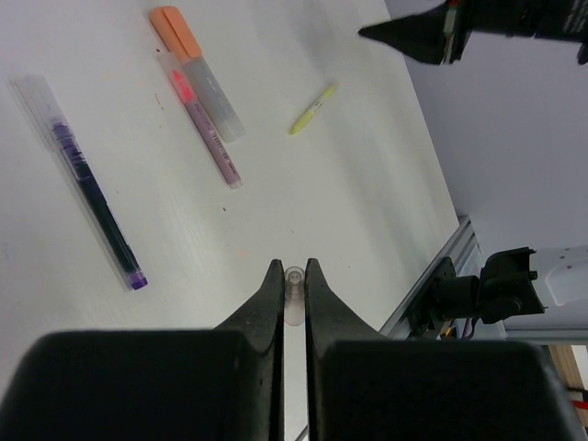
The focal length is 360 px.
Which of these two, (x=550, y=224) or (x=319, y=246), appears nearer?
(x=319, y=246)

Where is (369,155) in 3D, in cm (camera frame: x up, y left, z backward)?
(9.5, -10.1, -51.5)

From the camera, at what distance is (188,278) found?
0.265 m

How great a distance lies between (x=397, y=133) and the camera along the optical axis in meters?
0.607

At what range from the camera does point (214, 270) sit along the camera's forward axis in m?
0.283

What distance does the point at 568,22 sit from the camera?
11.61 inches

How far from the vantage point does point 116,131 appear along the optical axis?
0.246m

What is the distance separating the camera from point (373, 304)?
0.443 m

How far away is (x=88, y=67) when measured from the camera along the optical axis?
0.789 ft

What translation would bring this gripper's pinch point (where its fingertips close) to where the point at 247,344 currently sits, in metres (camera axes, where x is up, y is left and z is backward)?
(0.004, 0.004, 0.108)

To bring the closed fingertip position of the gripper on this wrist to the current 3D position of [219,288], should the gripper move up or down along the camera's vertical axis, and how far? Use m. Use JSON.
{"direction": "down", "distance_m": 0.034}

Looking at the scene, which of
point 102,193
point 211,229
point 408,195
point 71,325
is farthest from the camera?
point 408,195

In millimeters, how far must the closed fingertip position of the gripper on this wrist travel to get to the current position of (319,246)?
239

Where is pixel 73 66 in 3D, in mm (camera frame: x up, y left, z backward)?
(102, 148, -234)

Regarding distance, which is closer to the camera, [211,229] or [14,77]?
[14,77]

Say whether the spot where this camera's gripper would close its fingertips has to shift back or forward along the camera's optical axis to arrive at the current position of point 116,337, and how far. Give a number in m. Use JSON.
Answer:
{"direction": "back", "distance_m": 0.114}

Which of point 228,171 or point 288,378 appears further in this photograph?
point 228,171

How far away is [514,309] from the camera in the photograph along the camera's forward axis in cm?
46.3

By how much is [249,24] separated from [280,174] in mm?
163

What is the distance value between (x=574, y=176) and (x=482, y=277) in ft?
1.127

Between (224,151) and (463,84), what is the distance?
611mm

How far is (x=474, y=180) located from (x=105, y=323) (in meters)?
0.750

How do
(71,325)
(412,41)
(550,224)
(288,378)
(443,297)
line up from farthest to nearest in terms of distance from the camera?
1. (550,224)
2. (443,297)
3. (412,41)
4. (71,325)
5. (288,378)

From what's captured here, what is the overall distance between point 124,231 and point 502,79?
725mm

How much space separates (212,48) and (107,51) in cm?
10.3

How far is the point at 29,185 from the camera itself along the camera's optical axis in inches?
7.98

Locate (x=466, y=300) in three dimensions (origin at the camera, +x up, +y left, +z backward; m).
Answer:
(-0.113, -0.240, -0.515)
